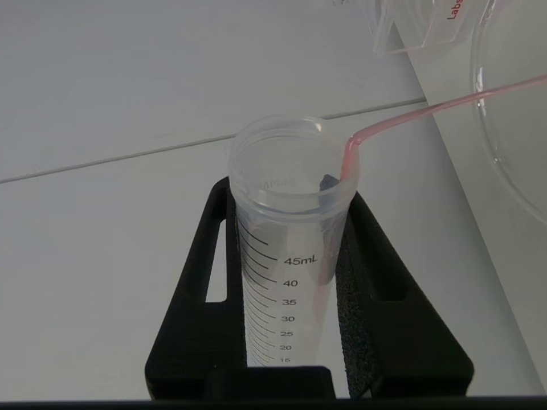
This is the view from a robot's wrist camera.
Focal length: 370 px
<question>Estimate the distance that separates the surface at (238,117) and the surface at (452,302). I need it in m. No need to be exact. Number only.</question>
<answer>0.30</answer>
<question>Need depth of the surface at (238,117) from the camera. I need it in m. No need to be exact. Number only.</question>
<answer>0.44</answer>
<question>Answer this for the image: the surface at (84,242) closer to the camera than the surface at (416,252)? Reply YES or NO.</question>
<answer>NO</answer>
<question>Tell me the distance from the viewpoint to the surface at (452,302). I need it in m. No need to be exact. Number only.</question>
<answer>0.34</answer>
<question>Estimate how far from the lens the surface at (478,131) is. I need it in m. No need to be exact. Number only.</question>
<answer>0.34</answer>
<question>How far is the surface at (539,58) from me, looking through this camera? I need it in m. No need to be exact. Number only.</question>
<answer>0.25</answer>
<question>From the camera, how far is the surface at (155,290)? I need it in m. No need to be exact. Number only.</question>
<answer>0.39</answer>
